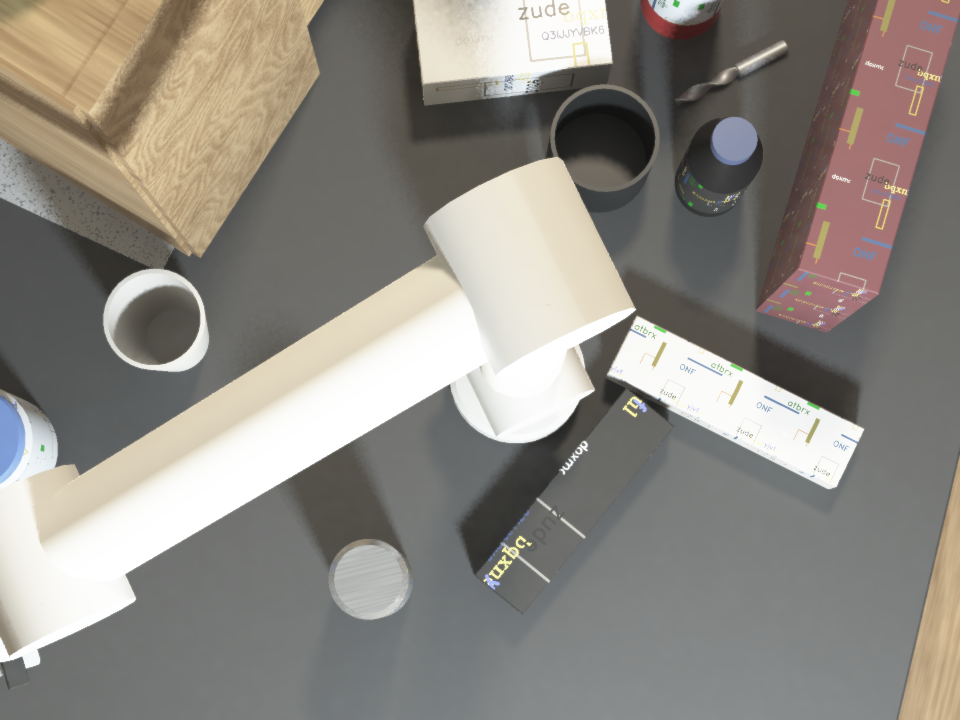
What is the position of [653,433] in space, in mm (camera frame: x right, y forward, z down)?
(123, 1514, 52)

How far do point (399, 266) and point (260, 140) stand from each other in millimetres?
138

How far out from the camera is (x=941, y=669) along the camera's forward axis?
7.918 ft

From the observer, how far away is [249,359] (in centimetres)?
155.8

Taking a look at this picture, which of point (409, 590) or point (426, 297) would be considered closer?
point (426, 297)

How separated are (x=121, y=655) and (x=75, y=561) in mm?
433

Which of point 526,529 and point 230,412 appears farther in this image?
point 526,529

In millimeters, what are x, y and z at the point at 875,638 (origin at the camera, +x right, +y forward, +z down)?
(285, 1539, 201)

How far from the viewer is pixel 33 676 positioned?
1.53 meters

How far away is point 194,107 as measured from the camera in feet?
4.24

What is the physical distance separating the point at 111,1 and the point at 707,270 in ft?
1.96

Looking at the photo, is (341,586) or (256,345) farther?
(256,345)

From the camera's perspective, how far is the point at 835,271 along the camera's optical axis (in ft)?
4.48

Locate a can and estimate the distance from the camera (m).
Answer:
(370, 579), 1.407 m

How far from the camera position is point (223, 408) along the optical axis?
3.517ft

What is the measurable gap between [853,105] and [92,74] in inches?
20.55

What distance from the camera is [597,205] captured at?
154.4 centimetres

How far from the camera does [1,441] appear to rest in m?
1.43

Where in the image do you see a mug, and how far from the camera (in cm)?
(605, 144), 157.3 cm
